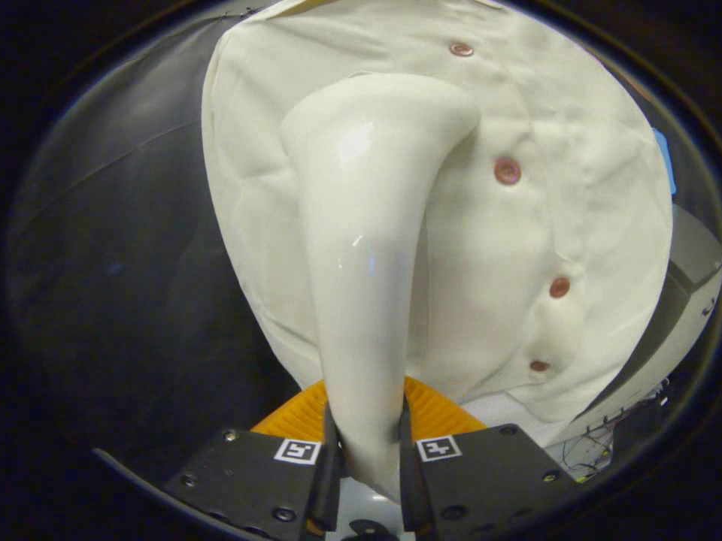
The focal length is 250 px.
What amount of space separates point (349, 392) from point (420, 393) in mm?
42

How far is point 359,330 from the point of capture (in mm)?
89

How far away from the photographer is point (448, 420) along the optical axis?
80 millimetres

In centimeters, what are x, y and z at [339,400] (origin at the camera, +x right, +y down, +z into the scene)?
(-1.0, 6.4, 9.2)

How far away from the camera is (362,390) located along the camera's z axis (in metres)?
0.089

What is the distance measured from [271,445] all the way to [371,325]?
0.064m

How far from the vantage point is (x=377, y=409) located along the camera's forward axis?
3.46 inches

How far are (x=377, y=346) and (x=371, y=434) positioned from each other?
0.050 meters

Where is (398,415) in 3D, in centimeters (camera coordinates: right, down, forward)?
(1.6, 7.4, 9.1)

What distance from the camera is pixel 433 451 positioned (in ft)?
0.178

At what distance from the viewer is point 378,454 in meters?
0.086

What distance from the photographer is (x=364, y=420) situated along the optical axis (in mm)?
87

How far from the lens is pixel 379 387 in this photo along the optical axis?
8.9 centimetres

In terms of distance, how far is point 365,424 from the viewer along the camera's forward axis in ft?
0.285

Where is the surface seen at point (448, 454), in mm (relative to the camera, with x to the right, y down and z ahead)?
(26, 65, 52)
